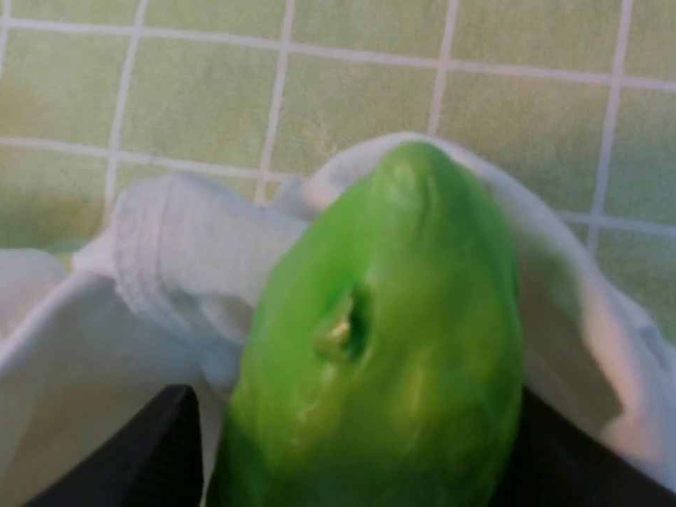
Pixel x=323, y=77 sits 153 millimeters from the camera.
The distance between the lens and pixel x=140, y=142 is 156 millimeters.
Pixel x=86, y=46 sits 158 millimeters from the camera.
Taking depth into account, pixel x=323, y=77 and pixel x=259, y=110 are 17 millimeters apart.
From where the picture was taken, pixel x=336, y=101 is about 153 millimeters away.
Relative to the camera, pixel x=96, y=160 sits at a depth of 157 millimeters.
The camera is separated from pixel x=259, y=110 by 154 millimeters.
